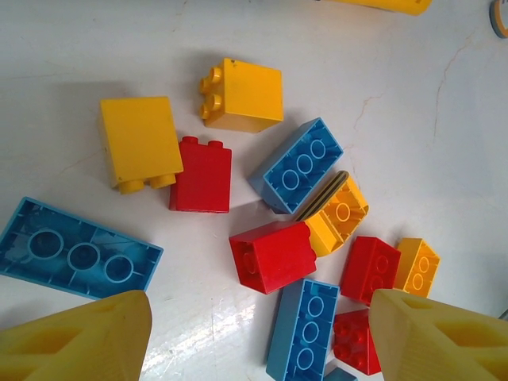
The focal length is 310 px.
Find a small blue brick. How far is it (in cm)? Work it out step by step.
Pixel: (286, 178)
Edges: (264, 201), (331, 134)
Span in pixels = √((331 − 264)² + (201 − 134)²) = 95 px
Real span ≈ 6.6 cm
Depth = focal length × real span / span in pixels = 310 × 6.6 / 95 = 21.5 cm
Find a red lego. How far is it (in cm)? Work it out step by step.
Pixel: (373, 261)
Edges: (361, 301), (380, 240)
Span in pixels = √((380 − 361)² + (301 − 240)²) = 64 px
Real span ≈ 4.7 cm
Depth = focal length × real span / span in pixels = 310 × 4.7 / 64 = 22.8 cm
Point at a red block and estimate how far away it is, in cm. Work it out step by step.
Pixel: (274, 254)
Edges: (236, 269), (309, 244)
Span in pixels = √((309 − 236)² + (269 − 244)²) = 77 px
Real span ≈ 4.8 cm
Depth = focal length × real span / span in pixels = 310 × 4.8 / 77 = 19.3 cm
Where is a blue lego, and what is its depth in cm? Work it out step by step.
Pixel: (55, 249)
Edges: (63, 290), (89, 221)
Span in pixels = √((89 − 63)² + (290 − 221)²) = 74 px
Real span ≈ 3.1 cm
Depth = focal length × real span / span in pixels = 310 × 3.1 / 74 = 13.0 cm
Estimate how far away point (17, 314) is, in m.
0.14
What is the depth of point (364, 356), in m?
0.21
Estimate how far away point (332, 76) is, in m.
0.26
